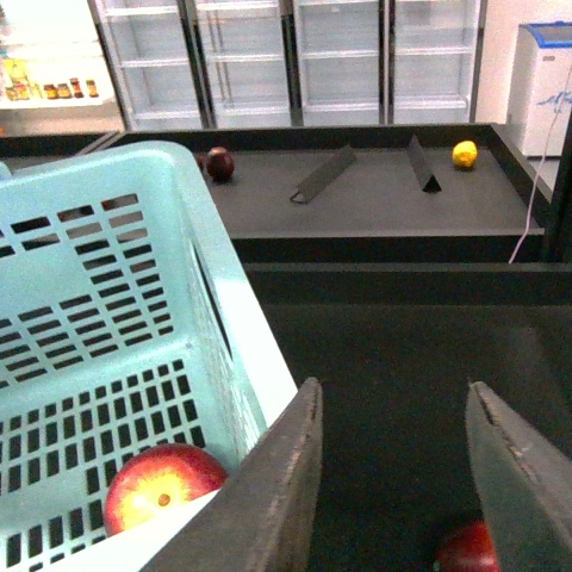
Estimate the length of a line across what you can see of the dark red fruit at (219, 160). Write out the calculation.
Real span ~ 9.5 cm
Opposite edges: (219, 147), (219, 182)
Span in pixels = 182 - 147 = 35 px
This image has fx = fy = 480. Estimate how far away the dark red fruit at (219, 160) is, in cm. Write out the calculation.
Depth = focal length * real span / span in pixels = 480 * 9.5 / 35 = 130.3 cm
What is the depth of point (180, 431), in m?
0.384
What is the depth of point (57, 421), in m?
0.395
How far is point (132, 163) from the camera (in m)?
0.337
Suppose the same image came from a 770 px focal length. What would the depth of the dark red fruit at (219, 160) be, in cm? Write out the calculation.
Depth = focal length * real span / span in pixels = 770 * 9.5 / 35 = 209.0 cm
